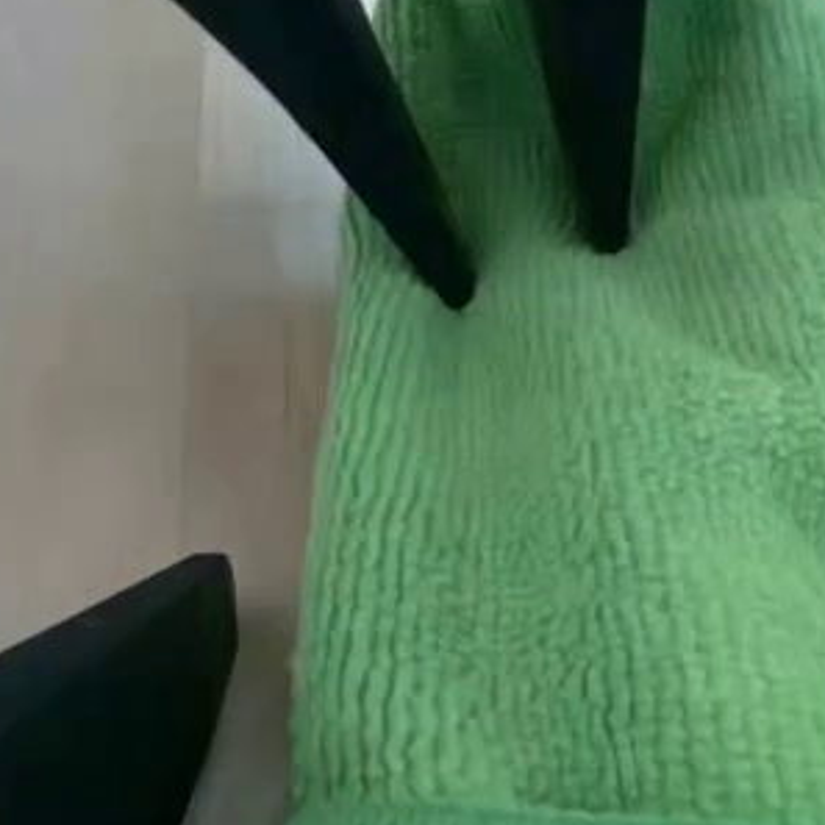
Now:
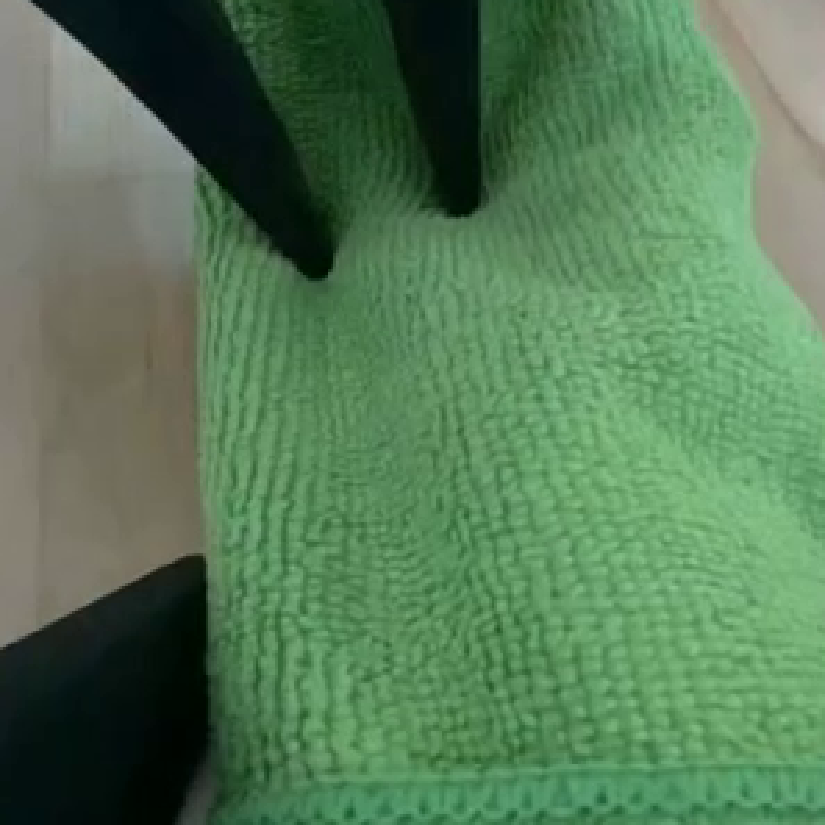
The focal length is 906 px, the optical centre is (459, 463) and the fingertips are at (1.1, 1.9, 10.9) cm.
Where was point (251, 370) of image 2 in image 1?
[383, 388]
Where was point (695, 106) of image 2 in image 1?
out of view
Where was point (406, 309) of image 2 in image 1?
[555, 344]
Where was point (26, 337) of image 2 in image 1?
[177, 360]
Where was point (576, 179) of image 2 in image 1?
[732, 223]
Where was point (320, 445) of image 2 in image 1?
[444, 471]
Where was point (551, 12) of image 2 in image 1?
[713, 56]
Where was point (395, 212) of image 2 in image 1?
[541, 247]
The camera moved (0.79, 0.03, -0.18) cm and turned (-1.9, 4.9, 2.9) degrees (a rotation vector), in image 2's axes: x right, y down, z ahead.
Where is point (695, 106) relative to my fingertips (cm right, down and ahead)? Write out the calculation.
Match in image 1: out of view, so can't triangulate
Depth by eye ≈ 13.3 cm
Right of the camera = (x - centre x) × depth / focal length = (695 - 459) × 13.3 / 906 = 3.5 cm
Down from the camera = (y - centre y) × depth / focal length = (106 - 463) × 13.3 / 906 = -5.2 cm
From the fingertips = (right, down, depth) - fingertips = (3.5, -5.2, 13.3) - (1.1, 1.9, 10.9) = (2.4, -7.1, 2.4) cm
Is that point where the fingertips would close? no
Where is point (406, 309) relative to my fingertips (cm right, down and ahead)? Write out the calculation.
Match in image 1: (555, 344)
Lens distortion: small
Corrected for the turn = (555, 344) rotated by (1.9, -4.9, -2.9) degrees = (471, 311)
Disparity in x = 471 - 406 = 65 px
Pixels from centre = 471 - 459 = 12 px
Depth = (focal length × move right - pixels from centre × move ahead) / disparity = (906 × 0.79 - 12 × (-0.18)) / 65 = (715.74 - (-2.16)) / 65 = 717.9 / 65 = 11.0 cm
Right of the camera = (x - centre x) × depth / focal length = (406 - 459) × 11.0 / 906 = -0.6 cm
Down from the camera = (y - centre y) × depth / focal length = (309 - 463) × 11.0 / 906 = -1.9 cm
From the fingertips = (right, down, depth) - fingertips = (-0.6, -1.9, 11.0) - (1.1, 1.9, 10.9) = (-1.7, -3.8, 0.1) cm
Is that point where the fingertips would close? no
